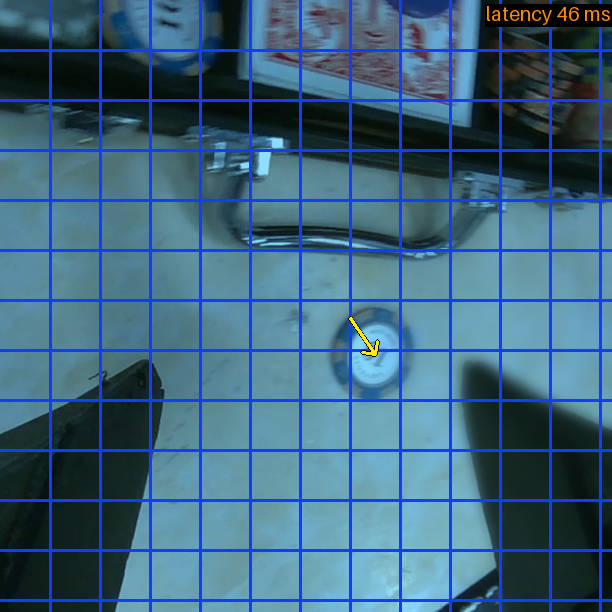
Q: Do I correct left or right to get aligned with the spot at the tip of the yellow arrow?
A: Right, that's it.
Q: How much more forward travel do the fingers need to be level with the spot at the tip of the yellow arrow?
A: Approx. 5.6 centimeters.
